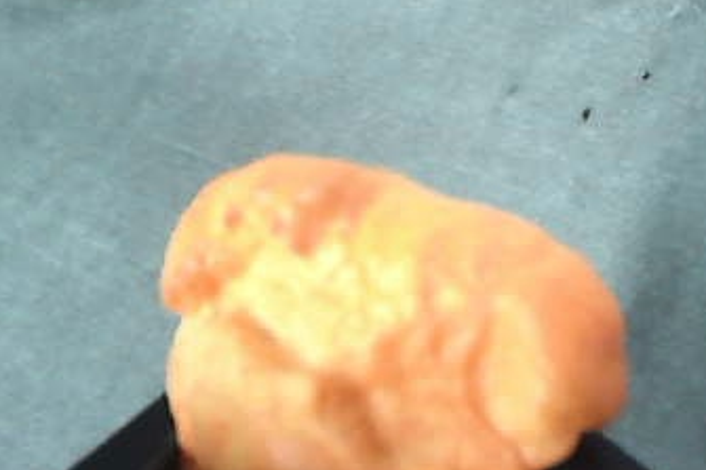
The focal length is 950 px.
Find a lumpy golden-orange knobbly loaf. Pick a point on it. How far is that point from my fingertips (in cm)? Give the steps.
Where the fingertips would meet: at (357, 402), depth ~ 12.3 cm
Lumpy golden-orange knobbly loaf: at (397, 350), depth ~ 9.1 cm
Ahead = object depth - fingertip depth = 9.1 - 12.3 = -3.2 cm
Right of the fingertips ~ 0.4 cm
Down from the fingertips ~ -1.3 cm
Total distance = sqrt(ahead**2 + right**2 + down**2) = sqrt((-3.2)**2 + 0.4**2 + (-1.3)**2) = 3.5 cm
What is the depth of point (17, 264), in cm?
31.2
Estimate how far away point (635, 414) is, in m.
0.258
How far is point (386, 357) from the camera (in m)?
0.091
